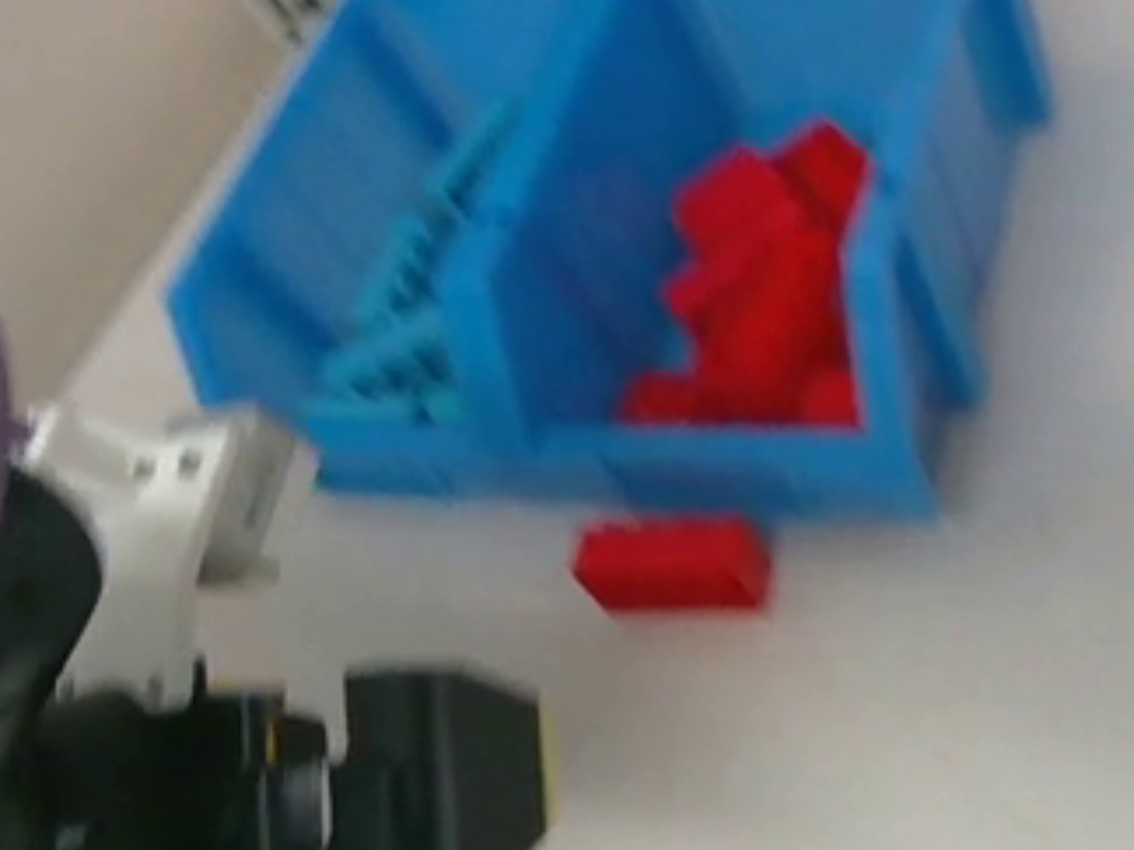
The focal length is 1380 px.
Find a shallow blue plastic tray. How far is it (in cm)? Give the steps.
Pixel: (642, 36)
Endpoints: (173, 292), (1013, 160)
Span in the image = √((1013 - 173)² + (292 - 160)²) = 850 px
Real span ≈ 33.2 cm
Depth = focal length · real span / span in the image = 1380 · 33.2 / 850 = 53.9 cm
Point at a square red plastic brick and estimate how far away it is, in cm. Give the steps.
Pixel: (680, 561)
Endpoints: (575, 564), (771, 564)
Span in the image = 771 - 575 = 196 px
Real span ≈ 6.8 cm
Depth = focal length · real span / span in the image = 1380 · 6.8 / 196 = 47.9 cm
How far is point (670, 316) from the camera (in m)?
0.564
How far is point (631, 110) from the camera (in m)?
0.540
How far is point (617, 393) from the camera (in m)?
0.538
